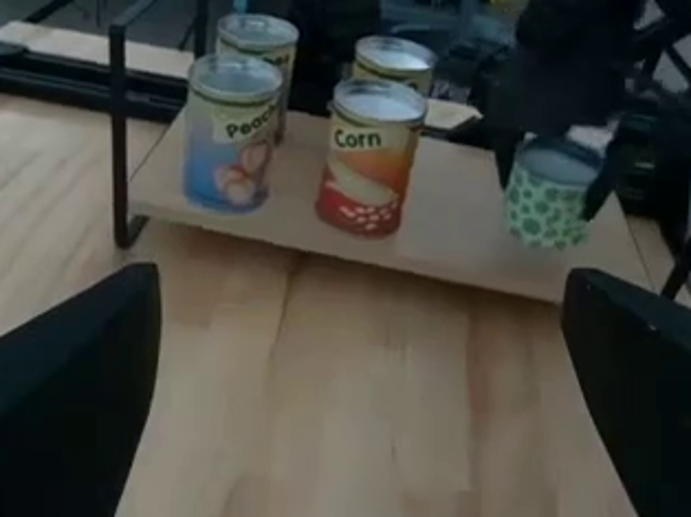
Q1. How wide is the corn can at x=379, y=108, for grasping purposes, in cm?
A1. 6.0

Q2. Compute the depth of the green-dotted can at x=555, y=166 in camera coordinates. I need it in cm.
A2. 48.4

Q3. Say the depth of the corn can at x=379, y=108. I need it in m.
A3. 0.499

